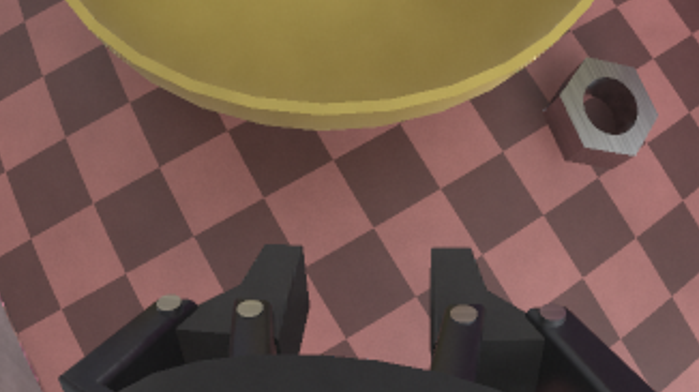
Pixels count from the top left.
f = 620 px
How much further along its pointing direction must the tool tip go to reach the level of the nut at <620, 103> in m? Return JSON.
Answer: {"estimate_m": 0.132}
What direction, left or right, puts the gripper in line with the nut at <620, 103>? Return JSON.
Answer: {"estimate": "right"}
